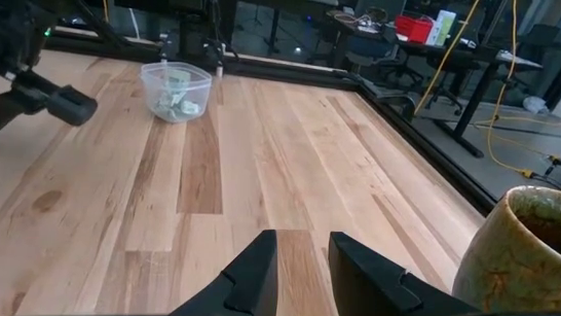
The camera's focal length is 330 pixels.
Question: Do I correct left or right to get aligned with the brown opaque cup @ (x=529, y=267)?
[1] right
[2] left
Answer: 1

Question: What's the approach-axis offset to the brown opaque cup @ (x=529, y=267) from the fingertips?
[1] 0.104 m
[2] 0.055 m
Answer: 2

